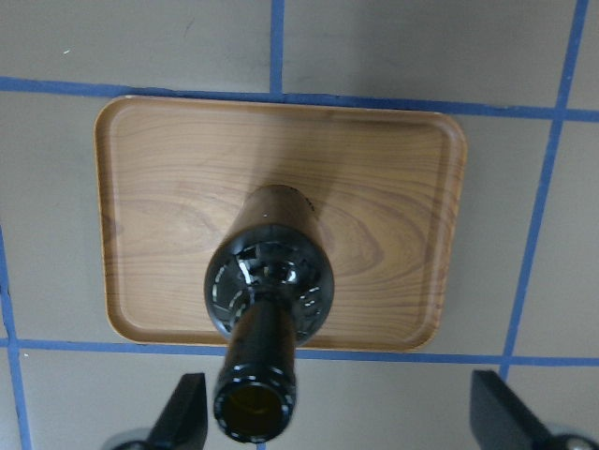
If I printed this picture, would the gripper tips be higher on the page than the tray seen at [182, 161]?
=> no
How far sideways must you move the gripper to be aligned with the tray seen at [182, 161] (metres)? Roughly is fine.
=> 0.12 metres left
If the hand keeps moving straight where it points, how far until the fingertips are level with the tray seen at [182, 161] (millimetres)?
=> 231 millimetres
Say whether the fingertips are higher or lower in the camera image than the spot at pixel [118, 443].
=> higher
